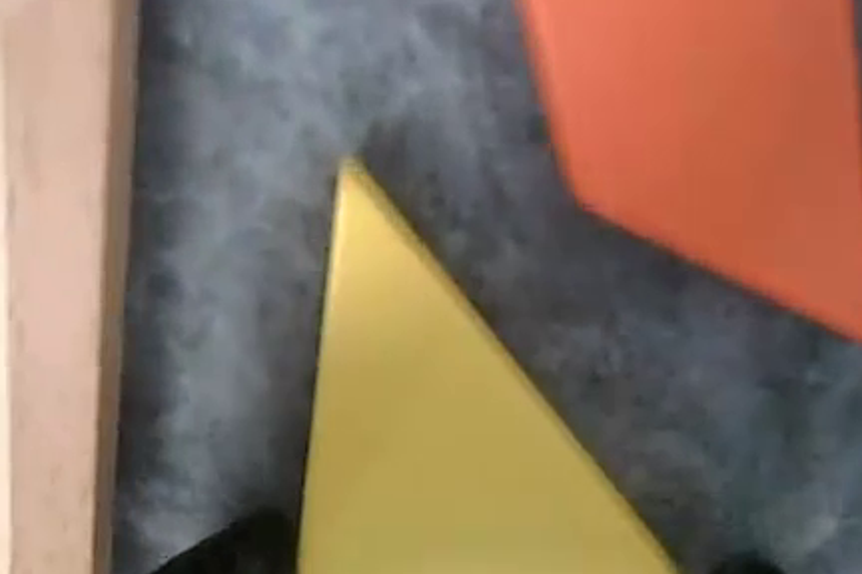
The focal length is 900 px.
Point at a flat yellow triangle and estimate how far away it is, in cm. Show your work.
Position in the image: (457, 499)
Opposite edges: (304, 494), (651, 534)
Apparent span = √((651 - 304)² + (534 - 494)²) = 349 px
Physical span ≈ 4.3 cm
Distance from the camera = focal length · physical span / apparent span = 900 · 4.3 / 349 = 11.1 cm
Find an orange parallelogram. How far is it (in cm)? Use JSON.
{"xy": [707, 100], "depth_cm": 8.1}
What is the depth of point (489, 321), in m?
0.102
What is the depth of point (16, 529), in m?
0.109
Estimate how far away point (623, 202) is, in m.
0.086
